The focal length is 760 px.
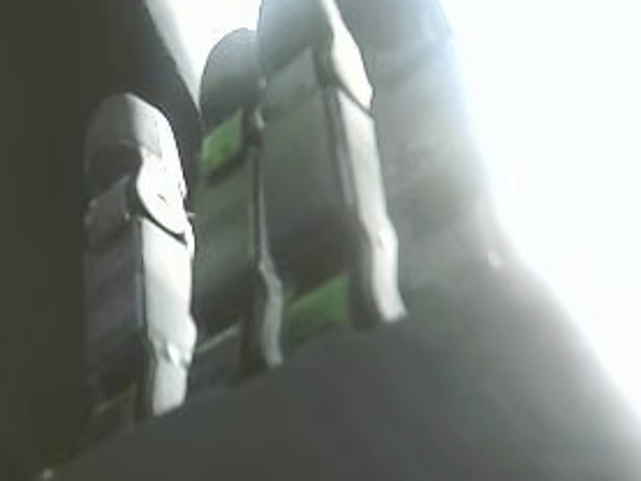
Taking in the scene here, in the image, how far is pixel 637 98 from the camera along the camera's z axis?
503 mm

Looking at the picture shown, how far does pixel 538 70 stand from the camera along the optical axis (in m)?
0.527

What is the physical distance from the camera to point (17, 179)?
859mm

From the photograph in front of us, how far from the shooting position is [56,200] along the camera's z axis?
87.5cm

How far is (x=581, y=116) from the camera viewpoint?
1.727 feet

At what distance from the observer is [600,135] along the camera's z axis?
20.69 inches

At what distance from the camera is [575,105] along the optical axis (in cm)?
52.5

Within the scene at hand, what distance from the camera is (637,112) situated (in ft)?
1.662

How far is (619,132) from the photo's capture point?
0.519 meters
